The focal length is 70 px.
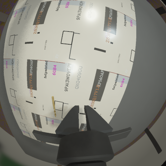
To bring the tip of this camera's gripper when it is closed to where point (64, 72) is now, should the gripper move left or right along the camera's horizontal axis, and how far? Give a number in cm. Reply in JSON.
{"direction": "left", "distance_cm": 3.9}

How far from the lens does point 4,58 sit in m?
0.13

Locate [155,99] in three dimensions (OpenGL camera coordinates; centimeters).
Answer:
(35.0, -7.7, -22.7)

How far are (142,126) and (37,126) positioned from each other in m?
0.55

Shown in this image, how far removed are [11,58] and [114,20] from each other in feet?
1.01

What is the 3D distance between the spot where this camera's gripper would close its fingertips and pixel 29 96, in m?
0.16

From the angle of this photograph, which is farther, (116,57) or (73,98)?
(73,98)

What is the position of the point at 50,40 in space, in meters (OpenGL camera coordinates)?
(-0.071, 0.098, -0.138)

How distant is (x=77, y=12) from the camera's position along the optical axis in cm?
11.9

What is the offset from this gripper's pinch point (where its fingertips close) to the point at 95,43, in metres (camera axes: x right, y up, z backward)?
(0.031, 0.137, -0.002)

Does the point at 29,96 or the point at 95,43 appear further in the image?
the point at 29,96

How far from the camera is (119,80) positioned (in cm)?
18.1

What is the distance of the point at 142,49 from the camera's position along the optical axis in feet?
0.51

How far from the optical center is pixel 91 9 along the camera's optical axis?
0.384 ft

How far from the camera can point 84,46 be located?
0.15m

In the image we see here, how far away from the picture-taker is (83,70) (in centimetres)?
16.7

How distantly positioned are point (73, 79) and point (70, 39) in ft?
0.31

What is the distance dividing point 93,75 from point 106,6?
0.20 meters

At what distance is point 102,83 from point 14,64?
0.25 meters

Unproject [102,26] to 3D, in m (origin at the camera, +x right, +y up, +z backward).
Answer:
(0.050, 0.131, -0.135)

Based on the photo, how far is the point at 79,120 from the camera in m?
0.21

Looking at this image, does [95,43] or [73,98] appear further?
[73,98]

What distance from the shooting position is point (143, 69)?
176 mm

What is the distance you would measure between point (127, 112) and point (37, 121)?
335mm
